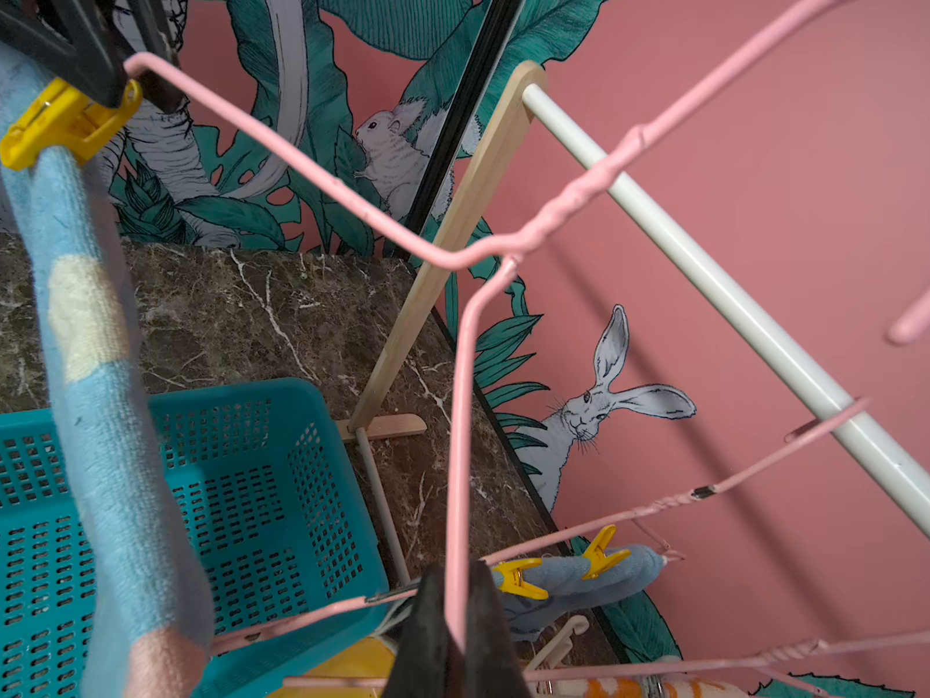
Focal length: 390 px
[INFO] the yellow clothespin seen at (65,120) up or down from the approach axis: Up
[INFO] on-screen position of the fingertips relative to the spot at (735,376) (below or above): Below
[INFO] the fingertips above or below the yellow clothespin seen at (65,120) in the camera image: Below
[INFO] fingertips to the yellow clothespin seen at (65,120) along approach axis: 10.8cm
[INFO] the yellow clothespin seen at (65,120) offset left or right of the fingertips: Left by 14.9cm
